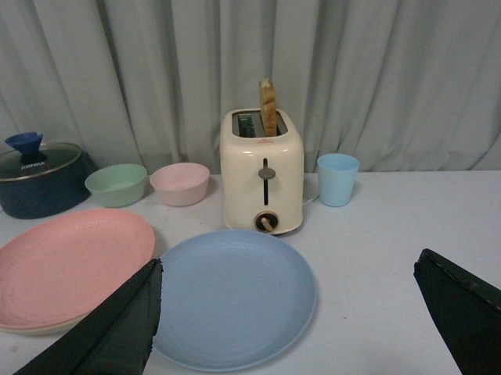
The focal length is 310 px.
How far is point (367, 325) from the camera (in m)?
0.378
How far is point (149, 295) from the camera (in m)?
0.090
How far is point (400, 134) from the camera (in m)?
0.659
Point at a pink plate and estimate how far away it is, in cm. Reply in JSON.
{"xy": [68, 262], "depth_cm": 47.5}
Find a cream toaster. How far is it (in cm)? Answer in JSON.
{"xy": [261, 166], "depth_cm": 44.8}
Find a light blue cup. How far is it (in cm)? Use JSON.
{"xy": [334, 175], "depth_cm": 55.9}
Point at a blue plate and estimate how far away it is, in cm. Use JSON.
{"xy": [239, 289], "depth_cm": 42.3}
